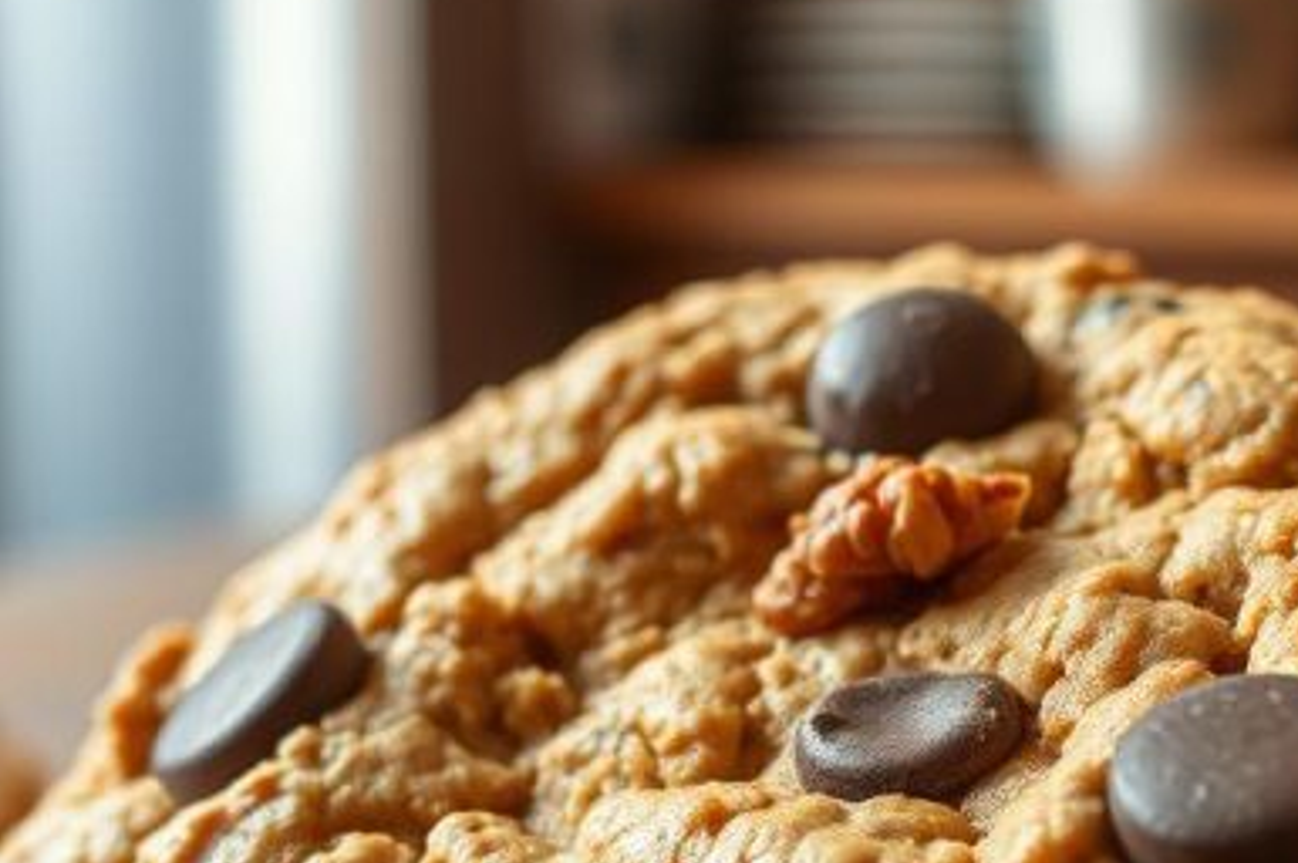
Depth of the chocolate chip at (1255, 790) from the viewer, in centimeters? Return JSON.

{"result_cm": 18.6}

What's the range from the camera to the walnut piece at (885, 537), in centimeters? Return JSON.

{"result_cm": 20.8}

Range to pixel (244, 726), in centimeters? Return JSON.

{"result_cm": 21.2}

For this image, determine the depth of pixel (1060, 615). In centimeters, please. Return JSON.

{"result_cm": 20.3}

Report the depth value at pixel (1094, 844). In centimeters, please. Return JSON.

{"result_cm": 19.0}

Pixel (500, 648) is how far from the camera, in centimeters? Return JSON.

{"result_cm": 21.6}

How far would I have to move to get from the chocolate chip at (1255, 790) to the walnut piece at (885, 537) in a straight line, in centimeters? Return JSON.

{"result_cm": 3.1}

